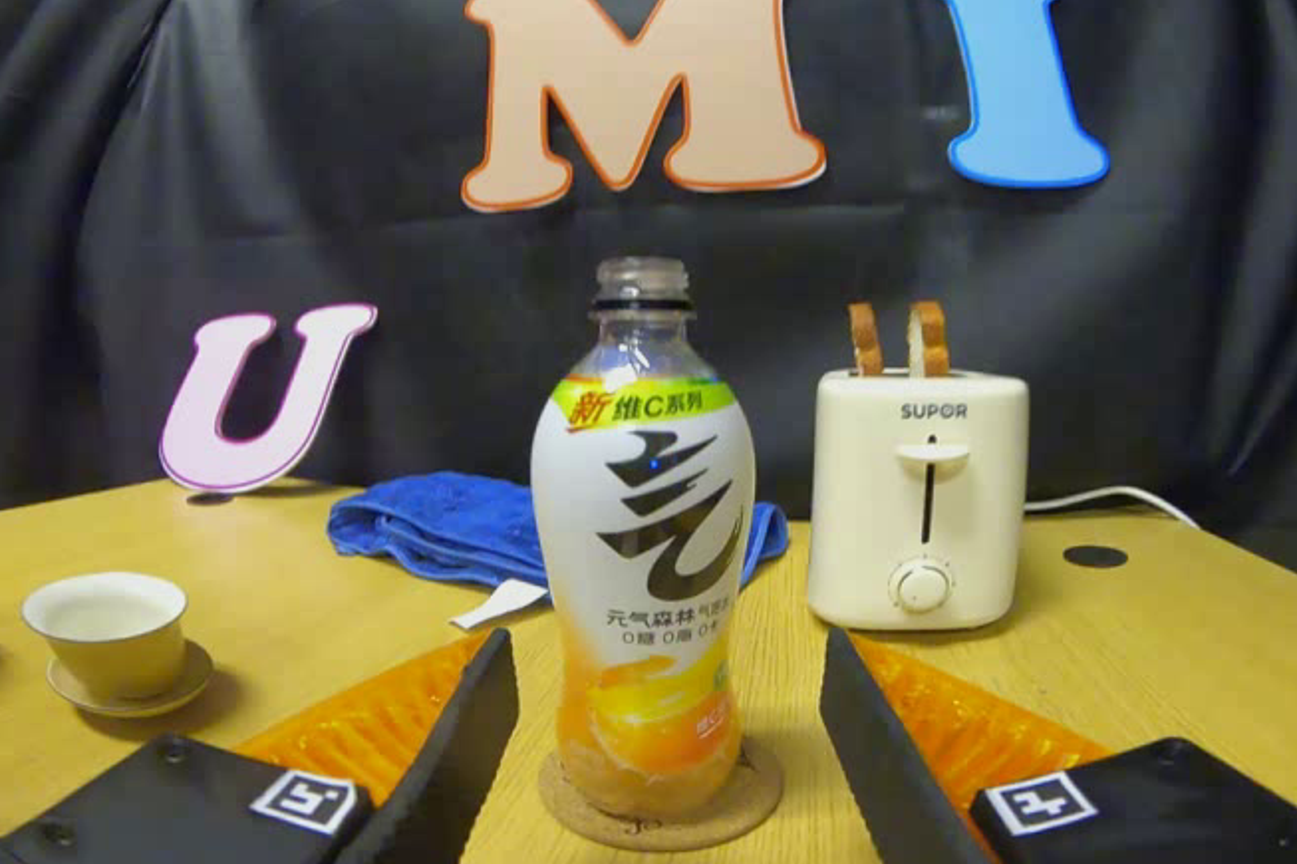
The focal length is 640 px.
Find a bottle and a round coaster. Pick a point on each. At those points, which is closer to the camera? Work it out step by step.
Bottle: pixel (642, 439), depth ≈ 16.4 cm
Round coaster: pixel (737, 807), depth ≈ 19.6 cm
Depths: 16.4 < 19.6
Answer: bottle
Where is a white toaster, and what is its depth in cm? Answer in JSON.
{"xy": [914, 433], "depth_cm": 35.2}
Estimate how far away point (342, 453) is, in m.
0.777
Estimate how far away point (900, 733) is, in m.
0.094
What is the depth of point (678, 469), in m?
0.164
